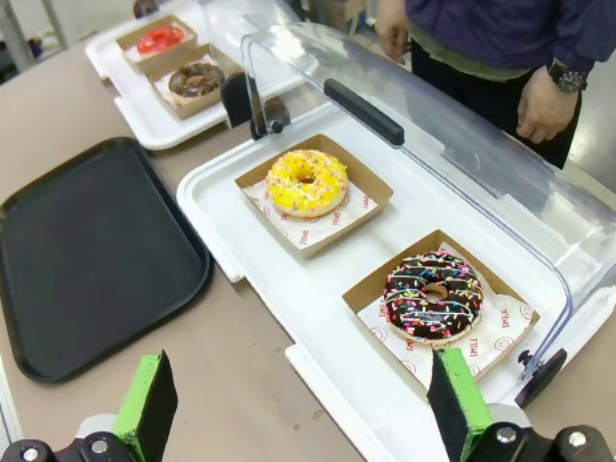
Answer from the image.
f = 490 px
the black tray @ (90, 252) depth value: 23.9 inches
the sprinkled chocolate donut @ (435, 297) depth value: 17.8 inches
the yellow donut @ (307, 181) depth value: 23.0 inches
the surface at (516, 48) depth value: 22.8 inches
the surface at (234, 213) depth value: 24.9 inches
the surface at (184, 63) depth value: 32.8 inches
